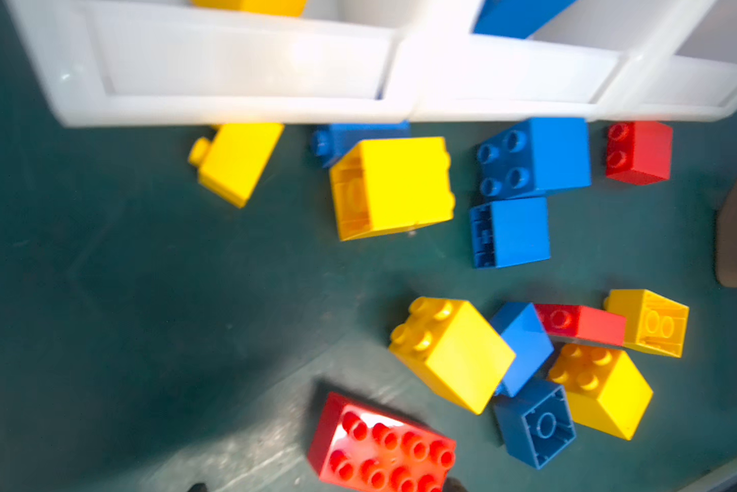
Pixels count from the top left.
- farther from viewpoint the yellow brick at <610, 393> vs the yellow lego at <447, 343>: yellow brick
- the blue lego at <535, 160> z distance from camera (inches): 6
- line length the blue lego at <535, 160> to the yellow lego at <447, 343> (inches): 4
